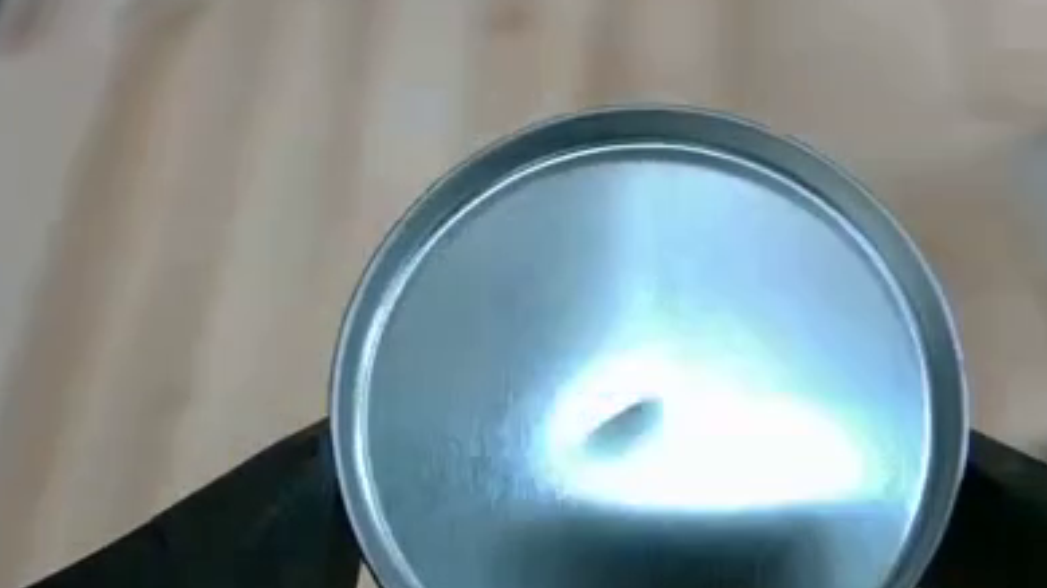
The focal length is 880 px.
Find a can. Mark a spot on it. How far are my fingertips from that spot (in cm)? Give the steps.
Where the fingertips would meet: at (657, 462), depth ≈ 10.9 cm
Can: at (651, 433), depth ≈ 9.5 cm
Ahead = object depth − fingertip depth = 9.5 − 10.9 = -1.4 cm
Right of the fingertips ≈ -0.2 cm
Down from the fingertips ≈ -0.6 cm
Total distance = √(ahead² + right² + down²) = √((-1.4)² + (-0.2)² + (-0.6)²) = 1.5 cm
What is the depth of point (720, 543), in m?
0.09
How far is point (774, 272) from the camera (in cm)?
9.6
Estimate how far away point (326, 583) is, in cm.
8.9
